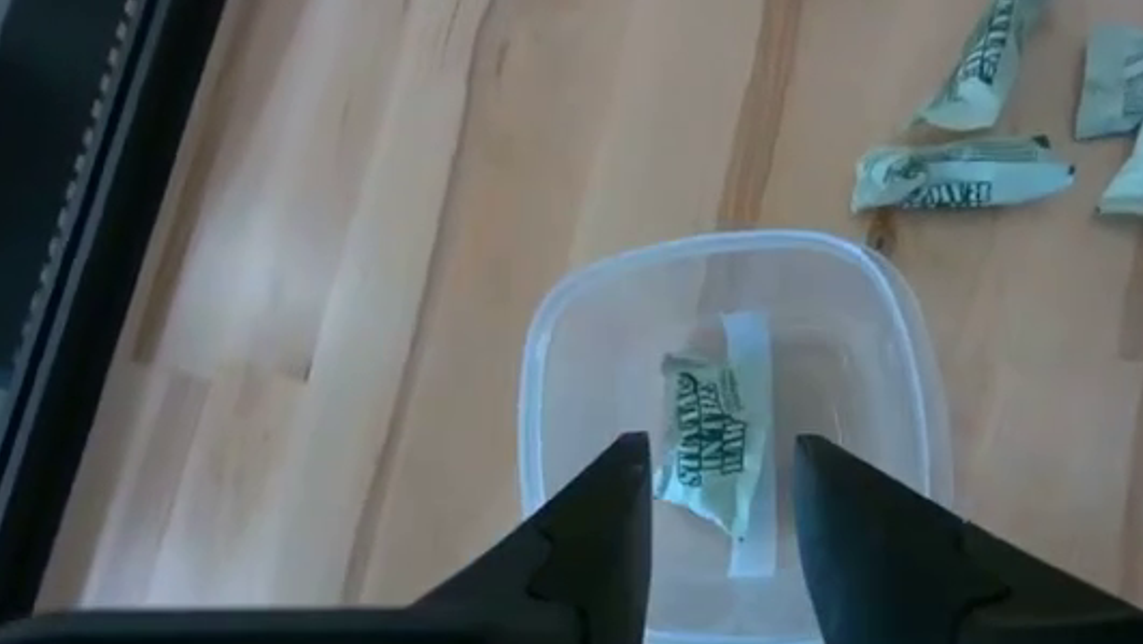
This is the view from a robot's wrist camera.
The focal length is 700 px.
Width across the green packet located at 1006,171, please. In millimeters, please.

17 millimeters.

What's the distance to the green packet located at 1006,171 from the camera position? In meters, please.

0.175 meters.

